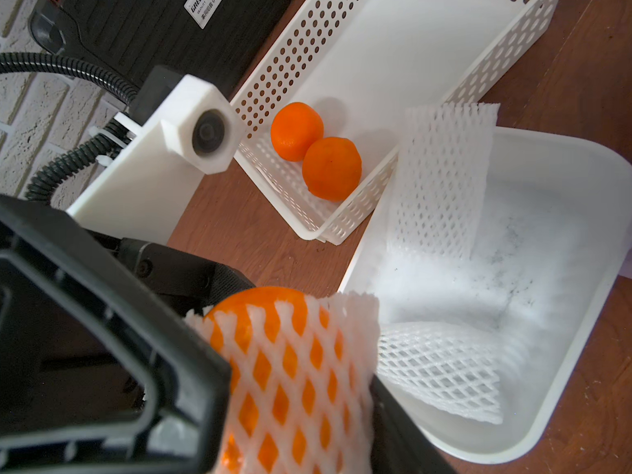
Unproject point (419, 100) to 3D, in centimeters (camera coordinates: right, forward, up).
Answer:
(12.3, 35.9, 15.7)

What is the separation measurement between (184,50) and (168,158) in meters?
0.439

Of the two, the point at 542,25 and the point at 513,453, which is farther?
the point at 542,25

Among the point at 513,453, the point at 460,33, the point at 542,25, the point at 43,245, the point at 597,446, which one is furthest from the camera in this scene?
the point at 460,33

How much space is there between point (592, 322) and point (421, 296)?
0.124 m

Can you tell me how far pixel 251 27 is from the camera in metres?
0.482

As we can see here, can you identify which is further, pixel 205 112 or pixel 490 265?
pixel 490 265

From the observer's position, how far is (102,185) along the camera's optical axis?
0.311 ft

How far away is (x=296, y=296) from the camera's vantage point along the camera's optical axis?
0.246 feet

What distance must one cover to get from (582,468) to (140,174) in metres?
0.359

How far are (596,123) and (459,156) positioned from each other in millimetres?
136

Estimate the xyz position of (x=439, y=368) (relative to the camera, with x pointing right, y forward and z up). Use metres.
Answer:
(0.098, 0.245, -0.100)

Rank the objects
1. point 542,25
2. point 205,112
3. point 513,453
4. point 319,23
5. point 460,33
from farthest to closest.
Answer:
point 319,23, point 460,33, point 542,25, point 513,453, point 205,112

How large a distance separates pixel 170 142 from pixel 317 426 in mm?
104

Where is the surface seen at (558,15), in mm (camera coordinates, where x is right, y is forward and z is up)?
(245, 322, 212)

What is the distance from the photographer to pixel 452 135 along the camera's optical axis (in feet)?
0.831

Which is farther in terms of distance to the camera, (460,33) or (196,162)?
(460,33)

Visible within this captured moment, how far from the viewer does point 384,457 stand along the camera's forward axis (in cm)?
6.5

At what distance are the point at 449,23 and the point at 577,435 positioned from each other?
40.7cm

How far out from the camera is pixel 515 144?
0.864ft

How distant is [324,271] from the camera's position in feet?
1.193

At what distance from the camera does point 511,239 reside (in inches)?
11.40

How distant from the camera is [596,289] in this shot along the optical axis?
21.1cm
